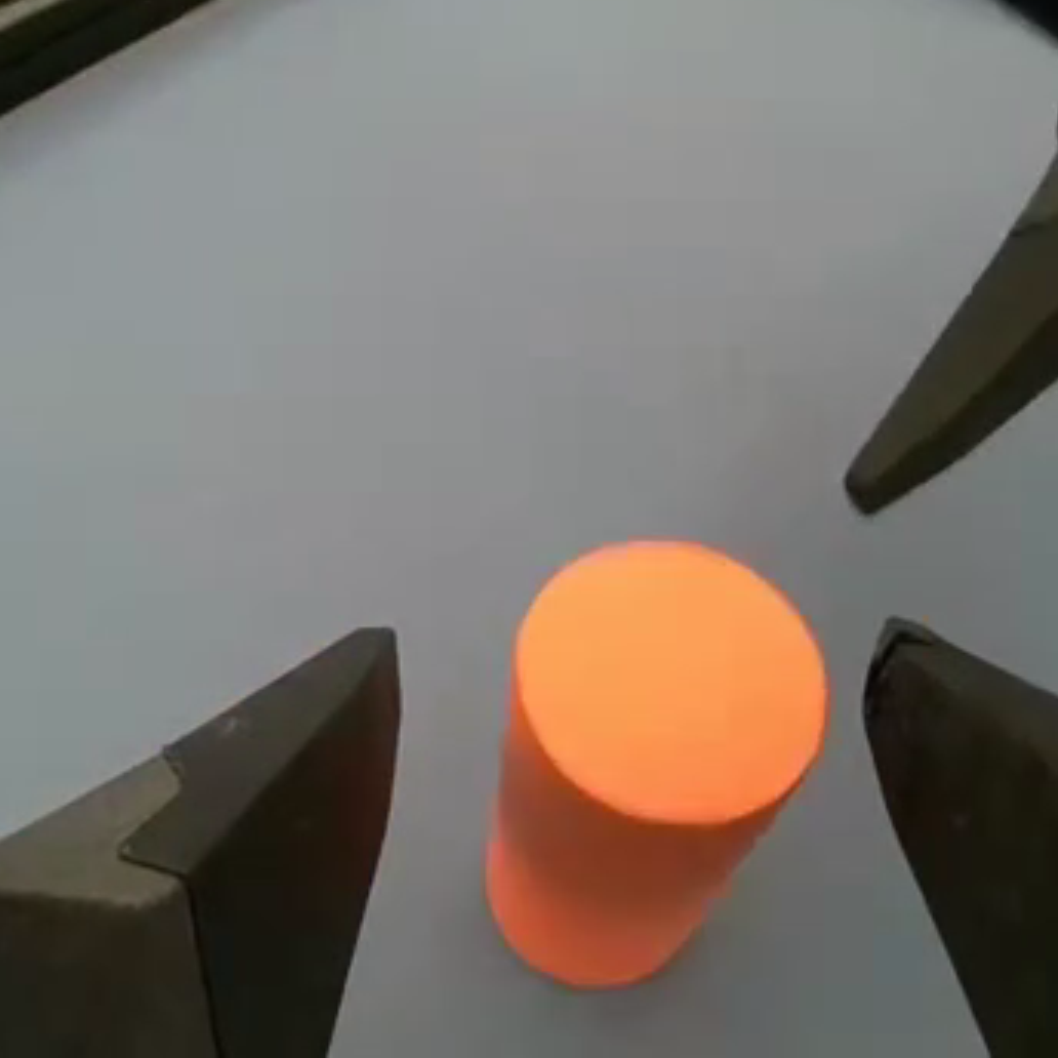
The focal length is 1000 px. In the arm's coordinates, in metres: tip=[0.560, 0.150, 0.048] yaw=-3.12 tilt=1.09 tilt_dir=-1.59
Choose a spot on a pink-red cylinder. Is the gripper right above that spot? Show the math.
Pink-red cylinder: pixel (659, 733)
Spot straight below the gripper: (629, 688)
Offset right in the picture: about 0.001 m
Offset up in the picture: about -0.012 m
Picture right, in the arm's axes = (cos(yaw), sin(yaw)) = (cos(-3.12), sin(-3.12)) = (-1.000, -0.022)
Picture up, in the arm's axes = (-sin(yaw), cos(yaw)) = (0.022, -1.000)
Move = offset right * picture right + offset up * picture up = 0.001 * (-1.000, -0.022) + (-0.012) * (0.022, -1.000) = (-0.001, 0.012) m
Target = tip + move = (0.560, 0.150) + (-0.001, 0.012) = (0.559, 0.162) m
Distance to move = sqrt((-0.001)^2 + 0.012^2) = 0.012 m
Lined up (within 0.02 m)? 0.012 < 0.02, so yes
